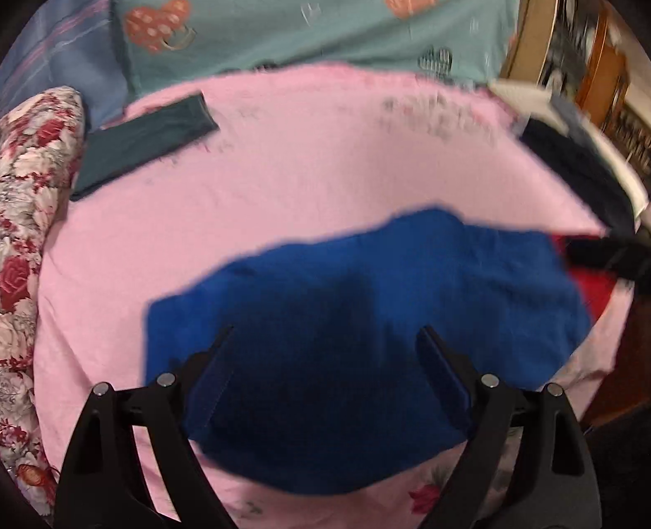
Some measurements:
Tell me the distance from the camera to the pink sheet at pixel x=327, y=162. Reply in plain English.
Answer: From the look of it, the pink sheet at pixel x=327, y=162 is 0.299m from the camera.
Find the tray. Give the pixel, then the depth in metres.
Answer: No tray in view, so I can't say.
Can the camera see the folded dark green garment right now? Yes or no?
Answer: yes
